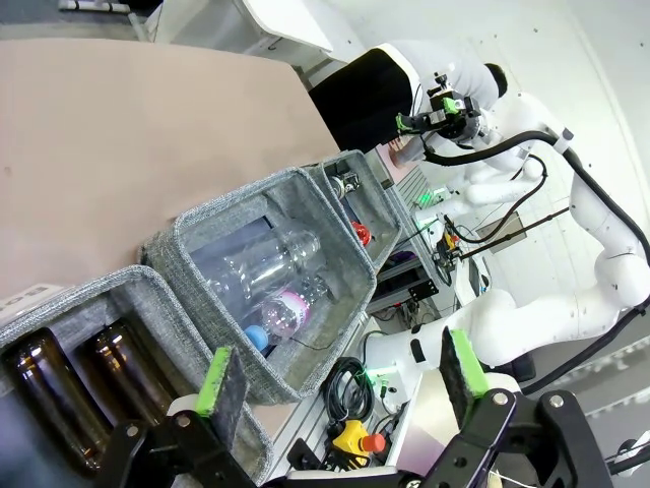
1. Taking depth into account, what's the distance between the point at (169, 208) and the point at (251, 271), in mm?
144 millimeters
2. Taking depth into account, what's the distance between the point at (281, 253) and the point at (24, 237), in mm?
380 millimeters
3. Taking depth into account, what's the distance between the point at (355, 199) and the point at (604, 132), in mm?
2966 millimeters
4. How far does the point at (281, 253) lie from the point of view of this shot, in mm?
577 millimeters
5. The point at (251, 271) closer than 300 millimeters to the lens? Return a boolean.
False
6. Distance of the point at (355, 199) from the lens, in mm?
883 millimeters
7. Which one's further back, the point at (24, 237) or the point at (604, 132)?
The point at (604, 132)
